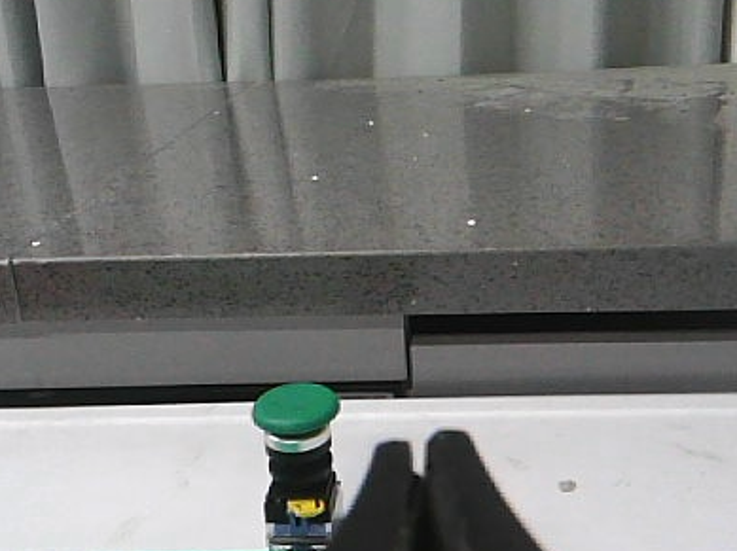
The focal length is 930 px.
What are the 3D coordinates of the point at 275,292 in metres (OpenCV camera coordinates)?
(-0.054, 0.010, 0.543)

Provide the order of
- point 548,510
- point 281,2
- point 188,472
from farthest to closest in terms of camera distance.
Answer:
point 281,2, point 188,472, point 548,510

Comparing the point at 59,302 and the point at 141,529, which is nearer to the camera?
the point at 141,529

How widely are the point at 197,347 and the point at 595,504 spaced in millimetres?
255

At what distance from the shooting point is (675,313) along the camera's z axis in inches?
21.50

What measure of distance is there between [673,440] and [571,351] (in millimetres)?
79

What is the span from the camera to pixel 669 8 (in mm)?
1083

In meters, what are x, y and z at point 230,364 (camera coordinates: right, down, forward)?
(-0.085, 0.055, 0.580)

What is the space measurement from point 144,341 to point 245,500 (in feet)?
0.461

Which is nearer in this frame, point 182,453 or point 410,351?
point 182,453

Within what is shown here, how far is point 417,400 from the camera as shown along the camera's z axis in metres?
0.564

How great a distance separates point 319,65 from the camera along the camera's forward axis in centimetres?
113.8

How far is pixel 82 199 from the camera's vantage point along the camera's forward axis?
0.667 m

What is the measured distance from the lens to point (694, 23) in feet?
3.521

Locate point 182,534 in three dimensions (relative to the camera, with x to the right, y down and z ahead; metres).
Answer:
(-0.089, 0.125, 0.462)

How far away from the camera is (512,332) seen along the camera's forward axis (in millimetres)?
558

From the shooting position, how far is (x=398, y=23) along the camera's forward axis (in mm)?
1130

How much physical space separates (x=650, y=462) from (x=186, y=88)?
0.772m

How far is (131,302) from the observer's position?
55.2cm

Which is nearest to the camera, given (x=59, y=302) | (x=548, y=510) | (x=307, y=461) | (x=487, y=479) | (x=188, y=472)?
(x=487, y=479)

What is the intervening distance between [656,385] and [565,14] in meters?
0.656

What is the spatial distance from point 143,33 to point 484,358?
0.748 metres

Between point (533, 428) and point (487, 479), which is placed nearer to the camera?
point (487, 479)
